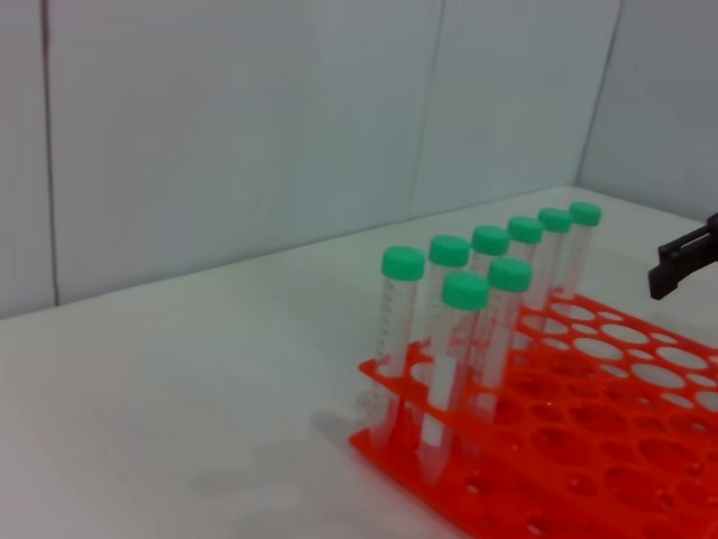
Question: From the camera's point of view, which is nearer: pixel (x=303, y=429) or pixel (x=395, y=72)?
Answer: pixel (x=303, y=429)

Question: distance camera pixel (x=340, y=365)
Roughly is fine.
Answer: 454 mm

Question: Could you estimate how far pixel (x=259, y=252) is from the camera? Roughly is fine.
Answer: 615 mm

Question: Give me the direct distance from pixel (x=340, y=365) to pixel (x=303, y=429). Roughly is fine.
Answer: 76 mm

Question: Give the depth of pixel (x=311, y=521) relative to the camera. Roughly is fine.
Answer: 322 mm

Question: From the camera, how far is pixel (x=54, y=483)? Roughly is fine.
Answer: 326 mm

